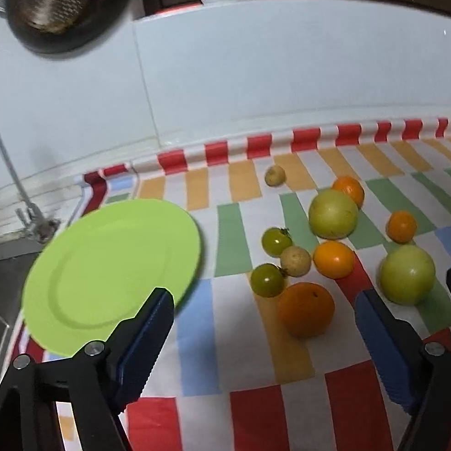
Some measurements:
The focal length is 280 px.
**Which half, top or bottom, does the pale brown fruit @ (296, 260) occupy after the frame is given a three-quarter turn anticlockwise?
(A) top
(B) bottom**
B

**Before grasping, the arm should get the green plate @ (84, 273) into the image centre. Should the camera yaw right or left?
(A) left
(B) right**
A

